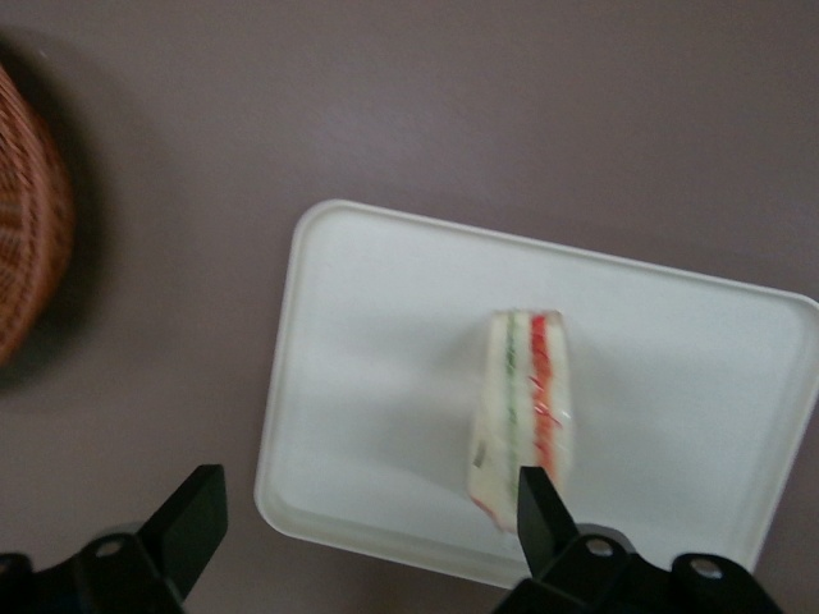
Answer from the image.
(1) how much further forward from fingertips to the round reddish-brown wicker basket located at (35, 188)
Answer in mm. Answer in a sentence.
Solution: The remaining forward travel before the fingers are even with the round reddish-brown wicker basket located at (35, 188) is 173 mm.
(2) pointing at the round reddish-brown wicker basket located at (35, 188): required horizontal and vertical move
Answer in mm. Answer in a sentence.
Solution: Aligning the claw with the round reddish-brown wicker basket located at (35, 188) in the gripper frame takes 229 mm left and 105 mm up.
